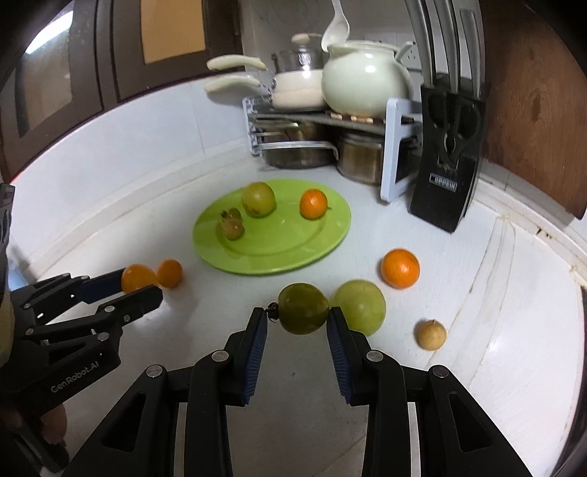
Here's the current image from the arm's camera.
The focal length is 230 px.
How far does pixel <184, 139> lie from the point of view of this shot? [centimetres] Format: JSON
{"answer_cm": 44.3}
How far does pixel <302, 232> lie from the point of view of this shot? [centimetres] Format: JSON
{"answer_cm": 29.2}
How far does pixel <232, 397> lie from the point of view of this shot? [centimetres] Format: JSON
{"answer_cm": 6.3}
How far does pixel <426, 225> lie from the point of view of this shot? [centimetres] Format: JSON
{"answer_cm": 29.5}
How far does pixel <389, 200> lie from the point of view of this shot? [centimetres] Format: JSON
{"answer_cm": 32.4}
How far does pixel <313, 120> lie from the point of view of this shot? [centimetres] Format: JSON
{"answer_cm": 34.3}
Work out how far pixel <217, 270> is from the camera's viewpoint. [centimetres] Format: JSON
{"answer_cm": 25.9}
